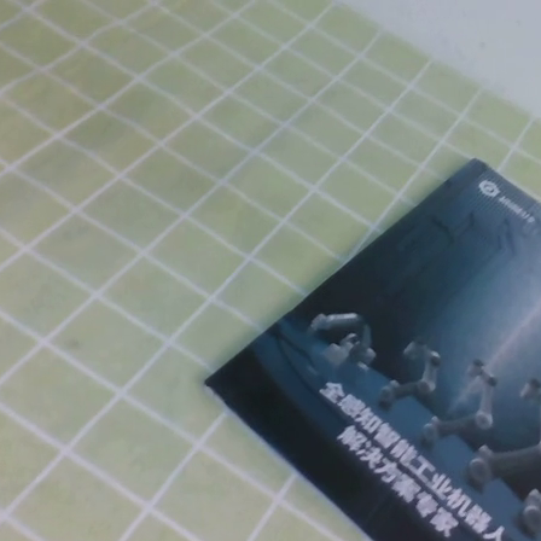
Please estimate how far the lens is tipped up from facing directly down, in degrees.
39 degrees
